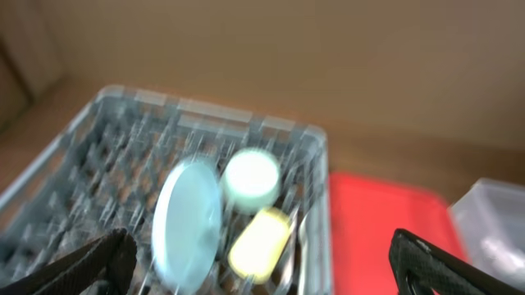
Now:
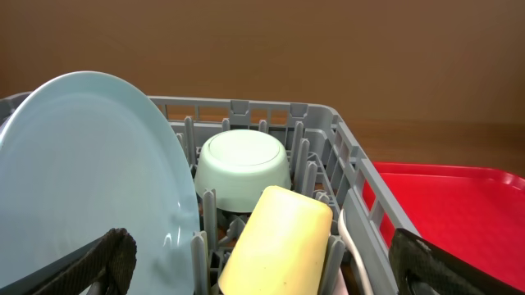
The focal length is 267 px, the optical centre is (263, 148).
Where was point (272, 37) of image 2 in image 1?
[291, 58]
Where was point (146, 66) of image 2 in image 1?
[187, 64]
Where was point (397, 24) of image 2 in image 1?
[397, 63]
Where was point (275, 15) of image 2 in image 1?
[296, 43]
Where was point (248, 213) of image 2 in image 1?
[249, 217]
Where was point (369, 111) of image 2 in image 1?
[361, 121]
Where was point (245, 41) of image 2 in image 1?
[269, 58]
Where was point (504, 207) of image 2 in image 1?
[417, 225]
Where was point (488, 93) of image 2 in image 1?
[463, 123]
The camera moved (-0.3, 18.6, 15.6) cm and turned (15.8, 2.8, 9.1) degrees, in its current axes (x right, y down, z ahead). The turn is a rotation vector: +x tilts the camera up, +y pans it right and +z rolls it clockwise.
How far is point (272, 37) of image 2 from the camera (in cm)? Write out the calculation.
In image 1: (291, 58)
Lens distortion: small
Without the rotation = (291, 58) rotated by (-15.8, -2.8, -9.1) degrees = (269, 133)
Parallax in y = 133 - 37 = 96 px
Pixels from centre = 133 - 148 = -15 px
Depth = (focal length * move down - pixels from centre * move ahead) / parallax = (267 * 18.6 - (-15) * 15.6) / 96 = (4966.2 - (-234)) / 96 = 5200.2 / 96 = 54.2 cm
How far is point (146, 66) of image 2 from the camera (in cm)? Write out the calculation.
In image 1: (187, 64)
Lens distortion: small
Without the rotation = (187, 64) rotated by (-15.8, -2.8, -9.1) degrees = (170, 153)
Parallax in y = 153 - 66 = 87 px
Pixels from centre = 153 - 148 = 5 px
Depth = (focal length * move down - pixels from centre * move ahead) / parallax = (267 * 18.6 - 5 * 15.6) / 87 = (4966.2 - 78) / 87 = 4888.2 / 87 = 56.2 cm
